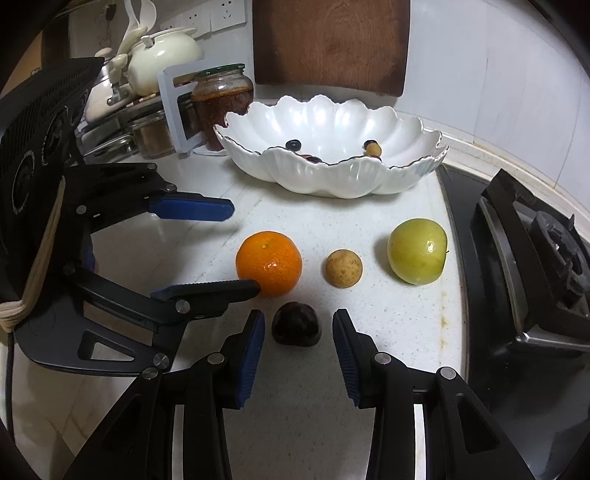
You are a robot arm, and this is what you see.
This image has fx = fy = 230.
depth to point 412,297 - 0.153 m
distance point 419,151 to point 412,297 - 0.210 m
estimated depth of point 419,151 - 0.252 m
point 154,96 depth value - 0.260 m
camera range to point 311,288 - 0.163 m
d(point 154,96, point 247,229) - 0.320 m
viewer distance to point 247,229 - 0.207 m
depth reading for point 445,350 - 0.122 m
